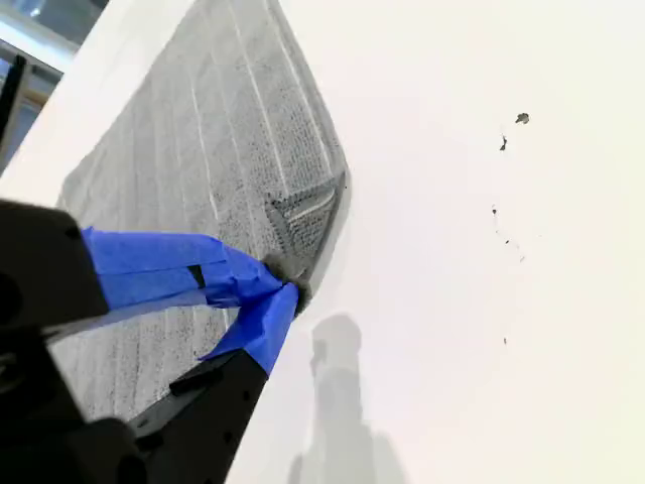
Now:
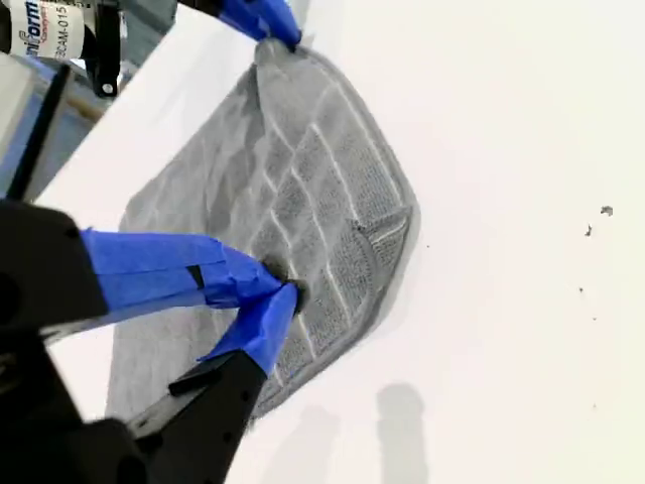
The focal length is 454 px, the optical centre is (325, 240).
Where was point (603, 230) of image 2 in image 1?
[519, 140]
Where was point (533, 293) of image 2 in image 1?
[446, 222]
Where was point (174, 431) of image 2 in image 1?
on the gripper
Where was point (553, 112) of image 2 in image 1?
[469, 19]
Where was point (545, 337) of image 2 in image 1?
[458, 269]
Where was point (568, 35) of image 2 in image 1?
out of view
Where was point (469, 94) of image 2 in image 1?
[386, 15]
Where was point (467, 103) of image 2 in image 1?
[383, 25]
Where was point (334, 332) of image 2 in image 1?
hidden
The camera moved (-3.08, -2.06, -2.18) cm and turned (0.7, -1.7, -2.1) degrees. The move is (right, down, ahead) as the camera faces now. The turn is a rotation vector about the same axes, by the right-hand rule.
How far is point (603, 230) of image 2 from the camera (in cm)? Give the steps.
In image 1: (519, 140)
Lens distortion: small
With the camera's turn undone = (519, 140) rotated by (-0.7, 1.7, 2.1) degrees = (538, 152)
Shift in y = 152 - 230 = -78 px
Pixels from centre = 152 - 240 = -88 px
Depth = (focal length · move down - pixels from centre · move ahead) / shift = (454 · (-2.06) - (-88) · (-2.18)) / (-78) = (-935.24 - 191.84) / (-78) = -1127.08 / (-78) = 14.4 cm
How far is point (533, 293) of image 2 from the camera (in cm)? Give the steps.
In image 1: (446, 222)
Lens distortion: small
With the camera's turn undone = (446, 222) rotated by (-0.7, 1.7, 2.1) degrees = (461, 232)
Shift in x = 461 - 533 = -72 px
Pixels from centre = 461 - 325 = 136 px
Depth = (focal length · move right - pixels from centre · move ahead) / shift = (454 · (-3.08) - 136 · (-2.18)) / (-72) = (-1398.32 - (-296.48)) / (-72) = -1101.84 / (-72) = 15.3 cm
